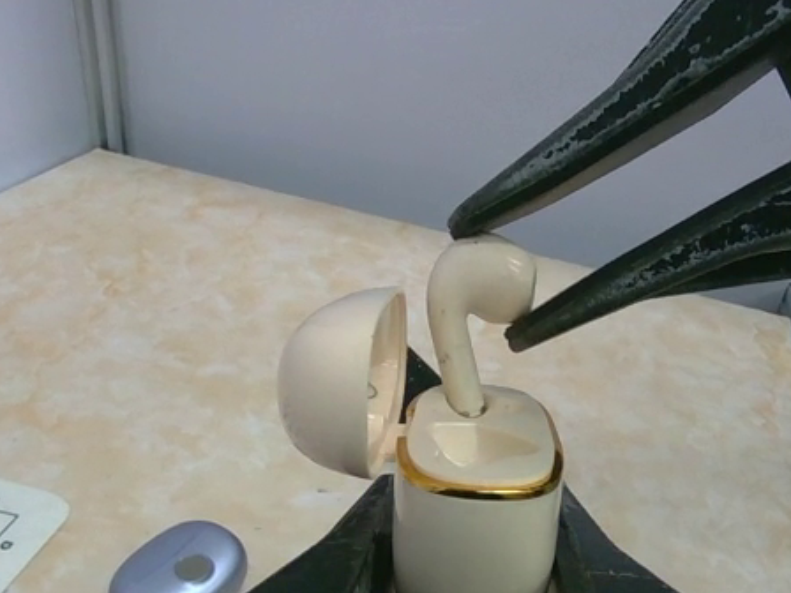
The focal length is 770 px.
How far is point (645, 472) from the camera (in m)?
0.488
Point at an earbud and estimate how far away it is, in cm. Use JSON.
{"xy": [481, 283], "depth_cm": 12.4}
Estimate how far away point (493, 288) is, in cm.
12.4
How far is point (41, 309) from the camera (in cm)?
52.9
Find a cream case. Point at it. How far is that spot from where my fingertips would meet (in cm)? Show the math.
Where the fingertips would meet: pixel (469, 501), depth ~ 14.9 cm
Cream case: pixel (475, 445), depth ~ 10.1 cm
Ahead = object depth - fingertip depth = 10.1 - 14.9 = -4.8 cm
Right of the fingertips ~ 0.1 cm
Down from the fingertips ~ -1.4 cm
Total distance = sqrt(ahead**2 + right**2 + down**2) = sqrt((-4.8)**2 + 0.1**2 + (-1.4)**2) = 5.0 cm
